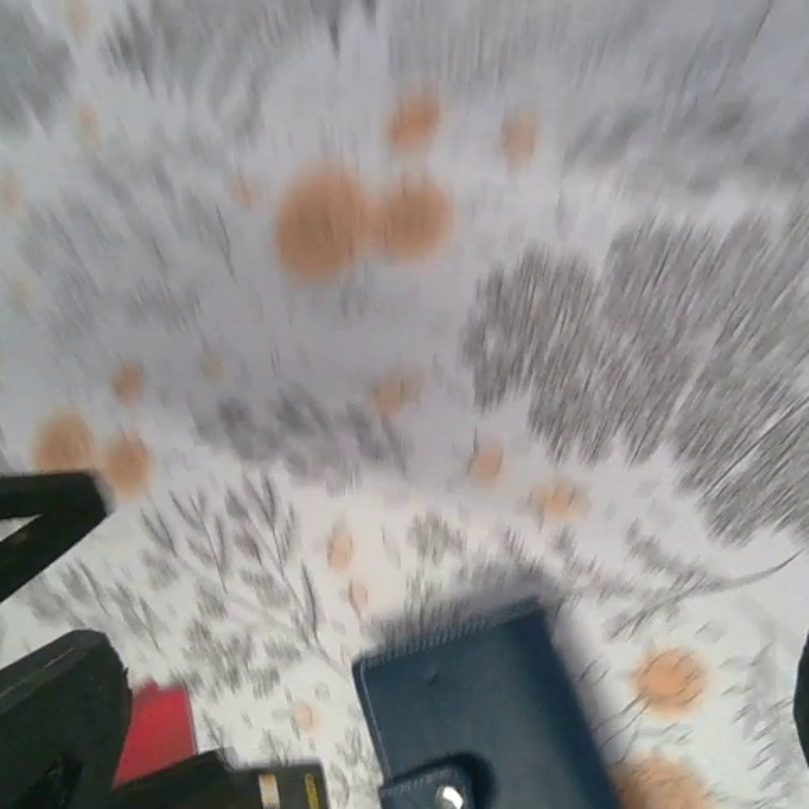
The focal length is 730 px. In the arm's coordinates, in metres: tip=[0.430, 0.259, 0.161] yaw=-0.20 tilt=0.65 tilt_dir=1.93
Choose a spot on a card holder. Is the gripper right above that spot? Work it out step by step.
Card holder: pixel (482, 737)
Going straight down, the gripper lands at: (652, 556)
Error right in the picture ≈ -0.055 m
Error up in the picture ≈ -0.058 m
Picture right, in the arm's axes = (cos(yaw), sin(yaw)) = (cos(-0.20), sin(-0.20)) = (0.980, -0.199)
Picture up, in the arm's axes = (-sin(yaw), cos(yaw)) = (0.199, 0.980)
Move = error right × picture right + error up × picture up = -0.055 × (0.980, -0.199) + (-0.058) × (0.199, 0.980) = (-0.065, -0.046) m
Goal = tip + move = (0.430, 0.259) + (-0.065, -0.046) = (0.365, 0.213) m
Distance to move = √((-0.065)² + (-0.046)²) = 0.080 m
Lined up (within 0.02 m)? 0.080 ≥ 0.02, so no
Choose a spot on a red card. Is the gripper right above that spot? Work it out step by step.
Red card: pixel (159, 742)
Going straight down, the gripper lands at: (652, 556)
Error right in the picture ≈ -0.210 m
Error up in the picture ≈ -0.085 m
Picture right, in the arm's axes = (cos(yaw), sin(yaw)) = (cos(-0.20), sin(-0.20)) = (0.980, -0.199)
Picture up, in the arm's axes = (-sin(yaw), cos(yaw)) = (0.199, 0.980)
Move = error right × picture right + error up × picture up = -0.210 × (0.980, -0.199) + (-0.085) × (0.199, 0.980) = (-0.223, -0.042) m
Goal = tip + move = (0.430, 0.259) + (-0.223, -0.042) = (0.207, 0.217) m
Distance to move = √((-0.223)² + (-0.042)²) = 0.227 m
Lined up (within 0.02 m)? 0.227 ≥ 0.02, so no
